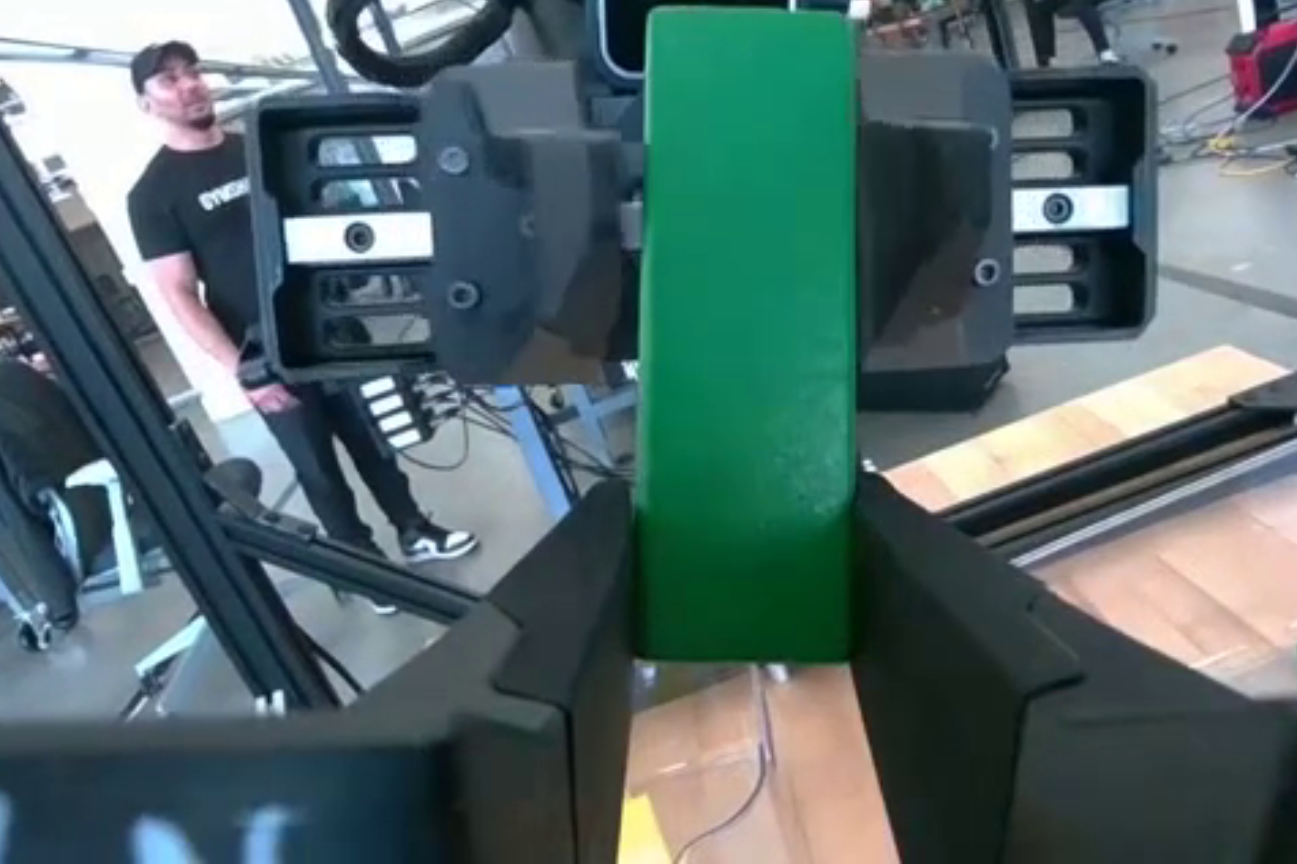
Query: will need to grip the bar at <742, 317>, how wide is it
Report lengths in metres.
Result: Approx. 0.023 metres
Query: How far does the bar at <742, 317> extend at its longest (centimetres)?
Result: Approx. 7.0 centimetres
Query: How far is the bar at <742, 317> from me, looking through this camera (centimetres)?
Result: Approx. 9.4 centimetres
